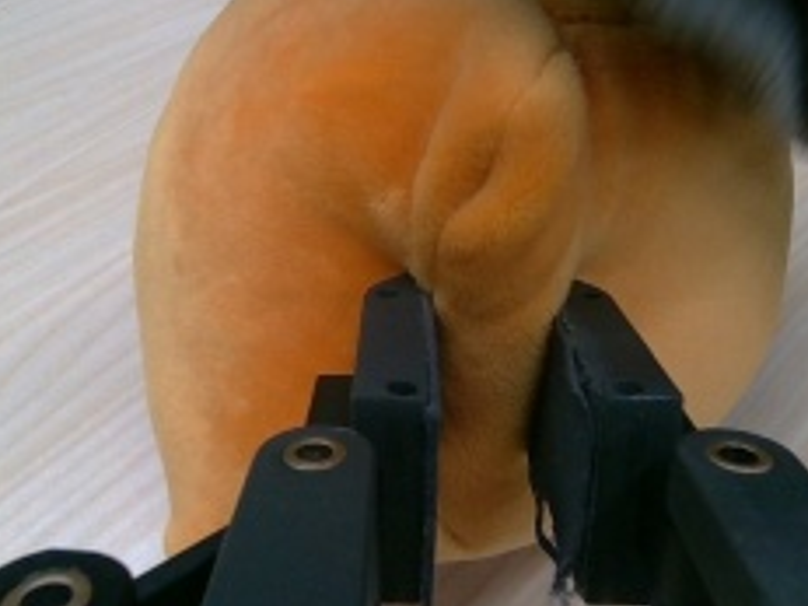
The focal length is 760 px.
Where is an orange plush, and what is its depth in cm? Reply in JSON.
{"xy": [438, 124], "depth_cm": 9.1}
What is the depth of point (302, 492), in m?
0.065
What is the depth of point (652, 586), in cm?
7.8
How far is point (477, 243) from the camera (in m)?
0.091
